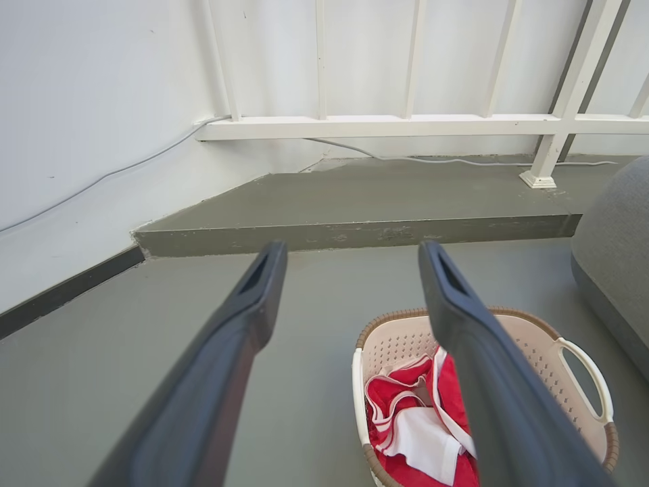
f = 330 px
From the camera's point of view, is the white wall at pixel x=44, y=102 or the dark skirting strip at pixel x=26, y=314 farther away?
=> the dark skirting strip
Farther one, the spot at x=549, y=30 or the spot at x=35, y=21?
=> the spot at x=549, y=30
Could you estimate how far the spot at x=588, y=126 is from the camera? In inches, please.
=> 29.8 in
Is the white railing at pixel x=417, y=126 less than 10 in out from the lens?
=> no
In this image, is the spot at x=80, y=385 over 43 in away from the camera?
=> no
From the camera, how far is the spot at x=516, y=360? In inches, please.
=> 2.5 in
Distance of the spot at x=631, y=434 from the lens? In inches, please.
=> 17.9 in
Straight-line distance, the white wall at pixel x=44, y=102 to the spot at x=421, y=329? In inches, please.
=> 27.3 in
